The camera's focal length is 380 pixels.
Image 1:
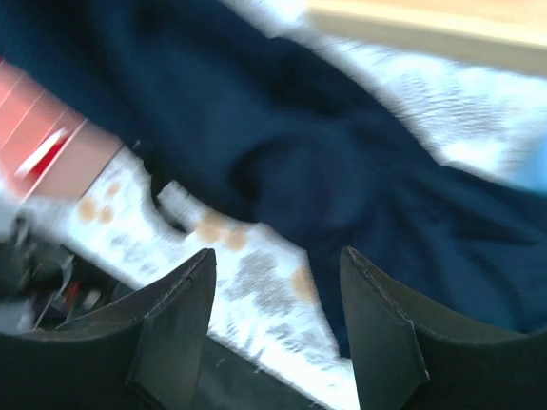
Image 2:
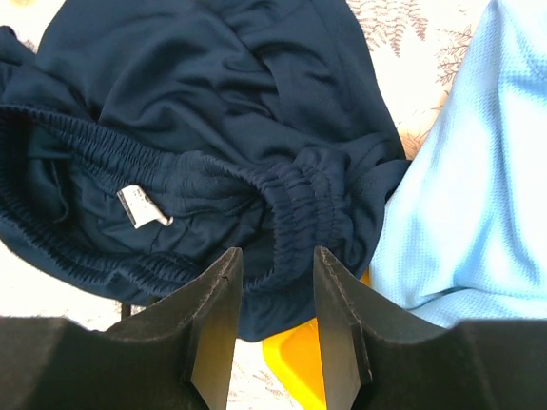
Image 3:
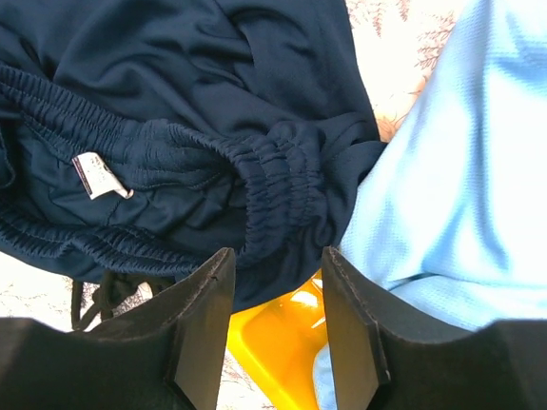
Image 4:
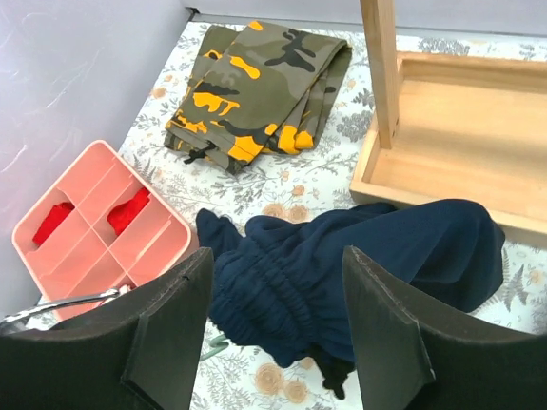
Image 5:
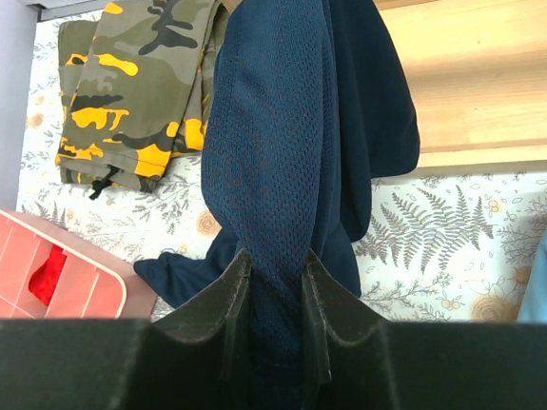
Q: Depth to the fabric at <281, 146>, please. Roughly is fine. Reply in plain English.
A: The fabric at <281, 146> appears at a camera distance of 13 cm.
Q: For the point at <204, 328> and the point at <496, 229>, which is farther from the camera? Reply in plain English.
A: Comparing the point at <204, 328> with the point at <496, 229>, the object at greater depth is the point at <496, 229>.
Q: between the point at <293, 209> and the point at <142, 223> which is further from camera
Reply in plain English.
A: Between the point at <293, 209> and the point at <142, 223>, the more distant from the lens is the point at <142, 223>.
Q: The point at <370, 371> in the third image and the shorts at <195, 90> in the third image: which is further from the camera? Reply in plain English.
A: Out of the point at <370, 371> in the third image and the shorts at <195, 90> in the third image, the one further from the camera is the shorts at <195, 90> in the third image.
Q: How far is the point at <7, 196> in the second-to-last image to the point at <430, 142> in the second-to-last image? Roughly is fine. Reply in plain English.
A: A string stretched from the point at <7, 196> in the second-to-last image to the point at <430, 142> in the second-to-last image would measure 70 cm.
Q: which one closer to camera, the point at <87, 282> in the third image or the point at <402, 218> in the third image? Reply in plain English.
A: Between the point at <87, 282> in the third image and the point at <402, 218> in the third image, the one closer to the camera is the point at <402, 218> in the third image.
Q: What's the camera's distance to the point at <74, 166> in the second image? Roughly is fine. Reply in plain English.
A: The camera's distance to the point at <74, 166> in the second image comes out to 30 cm.
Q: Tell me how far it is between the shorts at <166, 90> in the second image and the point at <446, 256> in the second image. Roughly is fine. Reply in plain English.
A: The distance from the shorts at <166, 90> in the second image to the point at <446, 256> in the second image is 22 cm.
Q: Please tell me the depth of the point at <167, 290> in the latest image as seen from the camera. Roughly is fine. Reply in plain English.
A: The point at <167, 290> in the latest image has a depth from the camera of 49 cm.
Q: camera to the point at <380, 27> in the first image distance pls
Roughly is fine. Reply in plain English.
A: The point at <380, 27> in the first image has a depth from the camera of 39 cm.
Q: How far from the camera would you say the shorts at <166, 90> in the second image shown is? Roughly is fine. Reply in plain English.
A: Relative to the camera, the shorts at <166, 90> in the second image shown sits at a depth of 28 cm.
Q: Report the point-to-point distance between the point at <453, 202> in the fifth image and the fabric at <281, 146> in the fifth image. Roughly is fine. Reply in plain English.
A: The point at <453, 202> in the fifth image and the fabric at <281, 146> in the fifth image sit about 37 cm from each other.
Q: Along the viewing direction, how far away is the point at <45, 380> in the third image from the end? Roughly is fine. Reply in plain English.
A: Relative to the camera, the point at <45, 380> in the third image from the end sits at a depth of 4 cm.
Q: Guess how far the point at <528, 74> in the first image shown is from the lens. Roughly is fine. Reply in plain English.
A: The point at <528, 74> in the first image shown lies at roughly 36 cm from the camera.
